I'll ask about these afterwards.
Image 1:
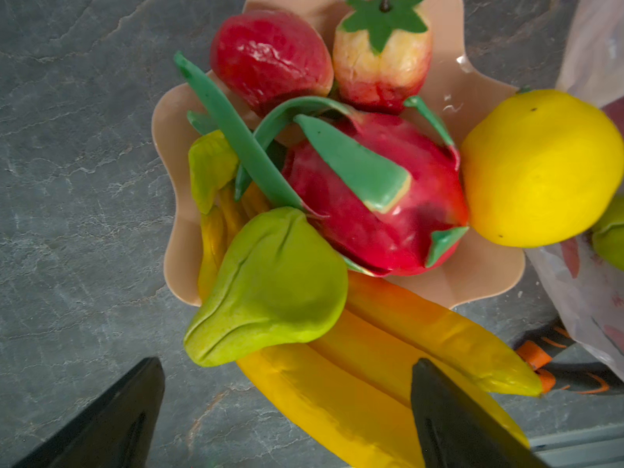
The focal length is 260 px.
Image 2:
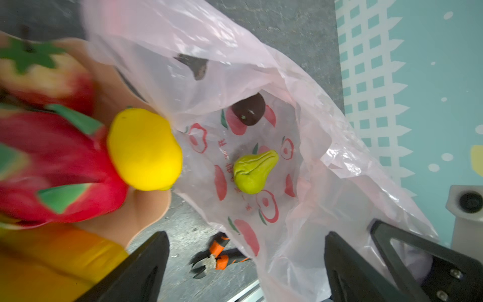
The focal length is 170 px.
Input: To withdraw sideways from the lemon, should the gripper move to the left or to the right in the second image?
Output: Right
